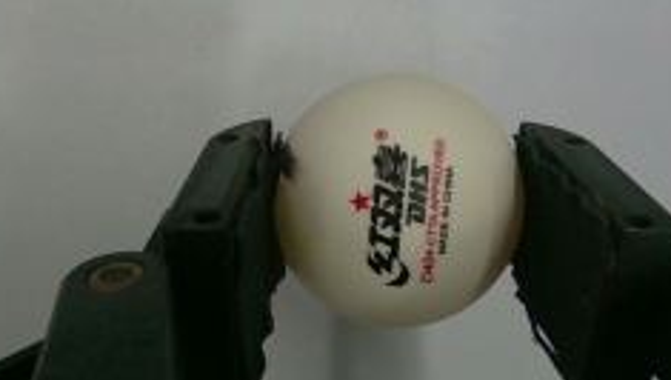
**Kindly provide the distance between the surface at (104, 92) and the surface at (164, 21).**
2.2 cm.

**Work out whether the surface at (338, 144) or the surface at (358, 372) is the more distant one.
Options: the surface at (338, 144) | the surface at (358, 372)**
the surface at (358, 372)

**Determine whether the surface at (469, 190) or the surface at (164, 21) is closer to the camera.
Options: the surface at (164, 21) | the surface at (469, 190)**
the surface at (469, 190)

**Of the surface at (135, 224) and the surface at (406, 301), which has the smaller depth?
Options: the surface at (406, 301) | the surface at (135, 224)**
the surface at (406, 301)

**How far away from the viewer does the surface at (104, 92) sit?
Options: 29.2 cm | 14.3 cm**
14.3 cm

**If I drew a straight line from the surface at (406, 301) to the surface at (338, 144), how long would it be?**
2.2 cm.

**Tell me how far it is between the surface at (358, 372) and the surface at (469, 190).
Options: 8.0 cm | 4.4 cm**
8.0 cm

